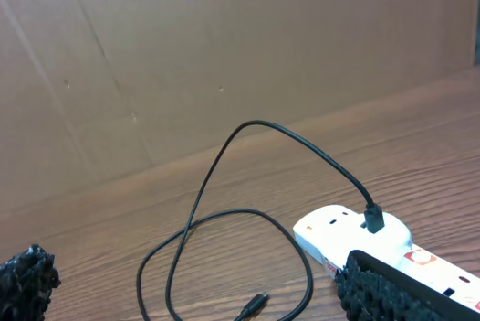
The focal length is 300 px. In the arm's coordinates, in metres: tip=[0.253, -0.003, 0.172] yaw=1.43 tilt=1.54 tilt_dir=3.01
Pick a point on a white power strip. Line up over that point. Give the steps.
White power strip: pixel (350, 231)
Spot straight below the gripper: below the picture
Gap right in the picture ≈ 0.089 m
Gap up in the picture ≈ 0.132 m
Picture right, in the arm's axes = (cos(yaw), sin(yaw)) = (cos(1.43), sin(1.43)) = (0.140, 0.990)
Picture up, in the arm's axes = (-sin(yaw), cos(yaw)) = (-0.990, 0.140)
Move = gap right × picture right + gap up × picture up = 0.089 × (0.140, 0.990) + 0.132 × (-0.990, 0.140) = (-0.118, 0.107) m
Target = tip + move = (0.253, -0.003) + (-0.118, 0.107) = (0.135, 0.104) m
Distance to move = √((-0.118)² + 0.107²) = 0.159 m
Lined up before the move (within 0.02 m)? 0.159 ≥ 0.02, so no
